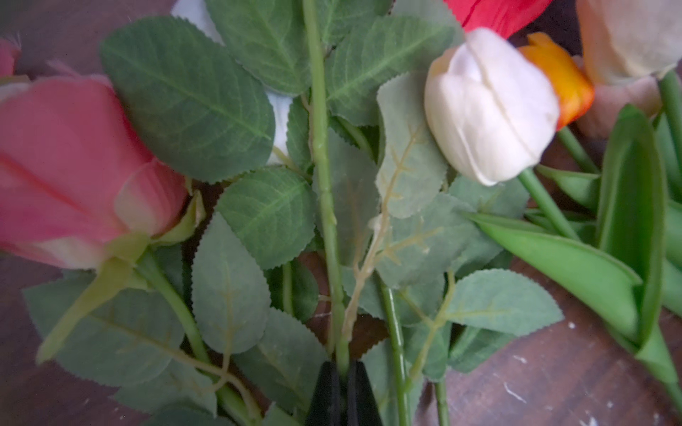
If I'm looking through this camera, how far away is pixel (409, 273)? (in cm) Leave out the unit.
9.3
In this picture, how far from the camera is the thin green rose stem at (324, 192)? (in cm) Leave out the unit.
8.8
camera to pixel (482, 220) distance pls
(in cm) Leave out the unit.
9.3
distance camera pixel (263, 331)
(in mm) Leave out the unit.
97
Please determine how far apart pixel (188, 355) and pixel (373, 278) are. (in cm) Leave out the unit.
7.8
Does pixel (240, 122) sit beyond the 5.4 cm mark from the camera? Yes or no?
yes
